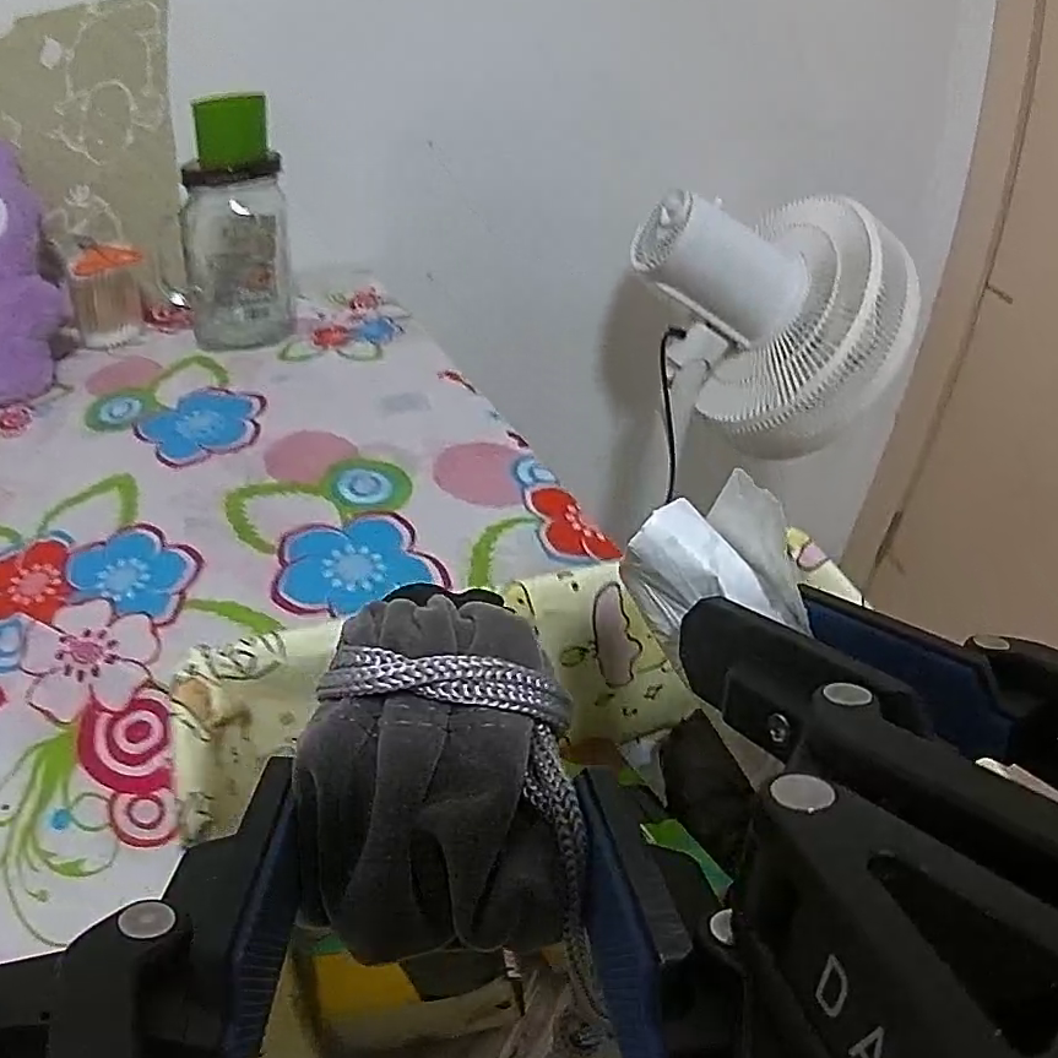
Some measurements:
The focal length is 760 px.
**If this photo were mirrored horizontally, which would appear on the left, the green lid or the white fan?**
the white fan

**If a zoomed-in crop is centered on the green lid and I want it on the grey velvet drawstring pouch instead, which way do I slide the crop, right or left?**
right

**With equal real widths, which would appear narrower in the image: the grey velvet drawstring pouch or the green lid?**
the green lid

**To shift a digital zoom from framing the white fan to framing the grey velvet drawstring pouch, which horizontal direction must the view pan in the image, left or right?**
left

